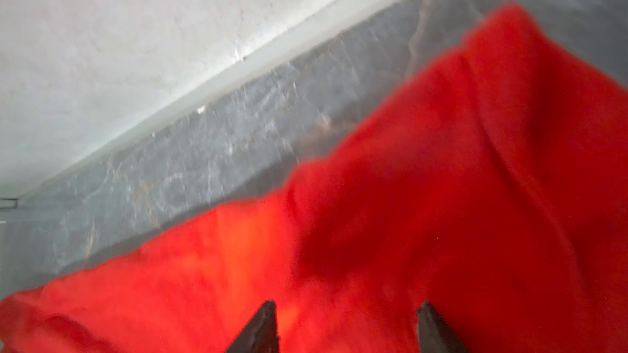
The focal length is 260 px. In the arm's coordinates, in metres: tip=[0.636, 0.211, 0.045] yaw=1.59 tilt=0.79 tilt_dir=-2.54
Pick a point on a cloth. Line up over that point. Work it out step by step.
Cloth: at (518, 199)
Going straight down, the gripper lands at: (358, 304)
Offset right in the image ~ 0.058 m
Offset up in the image ~ 0.037 m
Image right, in the arm's axes = (cos(yaw), sin(yaw)) = (cos(1.59), sin(1.59)) = (-0.019, 1.000)
Image up, in the arm's axes = (-sin(yaw), cos(yaw)) = (-1.000, -0.019)
Move = offset right * image right + offset up * image up = 0.058 * (-0.019, 1.000) + 0.037 * (-1.000, -0.019) = (-0.038, 0.057) m
Target = tip + move = (0.636, 0.211) + (-0.038, 0.057) = (0.598, 0.268) m
Length of the move = sqrt((-0.038)**2 + 0.057**2) = 0.069 m
Lined up before moving (within 0.02 m)? 0.069 >= 0.02, so no
